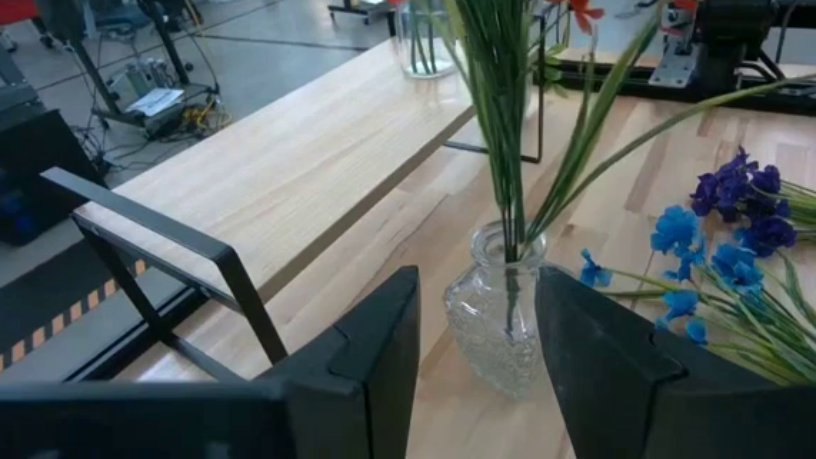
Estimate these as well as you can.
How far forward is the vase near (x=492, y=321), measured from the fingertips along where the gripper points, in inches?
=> 5.5 inches
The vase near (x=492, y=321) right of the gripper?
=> yes
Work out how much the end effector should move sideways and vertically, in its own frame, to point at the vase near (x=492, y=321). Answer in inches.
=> right: 0.9 inches, then down: 4.1 inches
